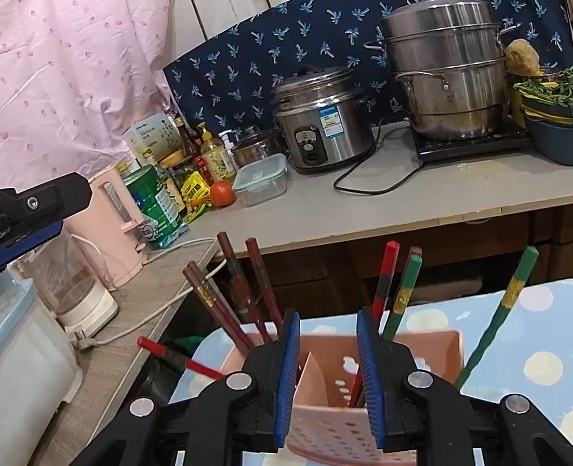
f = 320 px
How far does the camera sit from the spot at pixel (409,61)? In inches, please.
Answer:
Approximately 23.2 inches.
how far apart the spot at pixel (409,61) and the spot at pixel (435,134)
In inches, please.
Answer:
Approximately 7.2 inches.
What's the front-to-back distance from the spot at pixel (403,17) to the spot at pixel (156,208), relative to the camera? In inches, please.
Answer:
Approximately 10.4 inches.
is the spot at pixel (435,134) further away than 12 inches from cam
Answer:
Yes.
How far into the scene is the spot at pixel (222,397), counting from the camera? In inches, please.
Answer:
Approximately 2.8 inches.
